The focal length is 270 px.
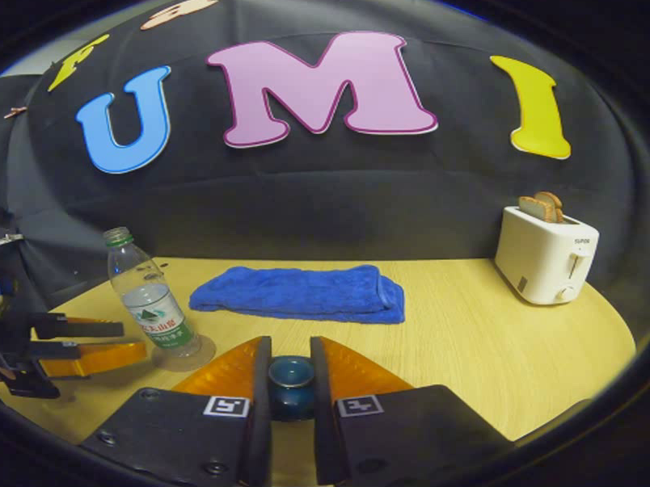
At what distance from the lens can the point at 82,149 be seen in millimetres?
410

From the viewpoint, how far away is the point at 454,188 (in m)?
0.43

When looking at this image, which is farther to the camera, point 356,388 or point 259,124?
point 259,124

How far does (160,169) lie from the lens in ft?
1.48

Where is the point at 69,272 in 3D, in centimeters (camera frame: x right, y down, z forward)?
(-77.3, 10.0, 49.6)

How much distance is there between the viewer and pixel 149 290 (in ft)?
0.75

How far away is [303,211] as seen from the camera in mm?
491

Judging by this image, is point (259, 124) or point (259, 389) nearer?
point (259, 389)

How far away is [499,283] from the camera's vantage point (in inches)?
16.35

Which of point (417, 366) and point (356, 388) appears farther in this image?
point (417, 366)

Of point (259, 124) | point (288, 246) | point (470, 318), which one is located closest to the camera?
point (470, 318)

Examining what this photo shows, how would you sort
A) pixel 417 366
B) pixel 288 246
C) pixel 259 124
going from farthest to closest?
pixel 288 246
pixel 259 124
pixel 417 366

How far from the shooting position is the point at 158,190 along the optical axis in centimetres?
48.2

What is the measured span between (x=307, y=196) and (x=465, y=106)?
0.35m

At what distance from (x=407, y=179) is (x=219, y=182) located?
1.170 ft

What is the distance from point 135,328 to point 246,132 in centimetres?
45.1

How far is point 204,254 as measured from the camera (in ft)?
1.94

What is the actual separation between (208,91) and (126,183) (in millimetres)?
321

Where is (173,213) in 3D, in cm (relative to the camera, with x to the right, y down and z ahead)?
(-34.7, -8.1, 51.9)

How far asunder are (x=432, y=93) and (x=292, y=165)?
29.5cm

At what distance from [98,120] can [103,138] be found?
0.06 m

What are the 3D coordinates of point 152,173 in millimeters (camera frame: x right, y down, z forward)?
(-372, -180, 456)

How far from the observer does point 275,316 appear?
0.39 metres
